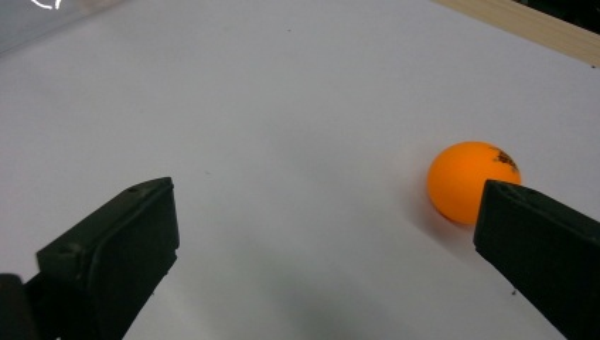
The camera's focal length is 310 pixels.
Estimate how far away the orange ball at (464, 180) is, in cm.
13.5
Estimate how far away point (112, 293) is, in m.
0.06
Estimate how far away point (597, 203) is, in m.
0.17
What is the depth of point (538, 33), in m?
0.27
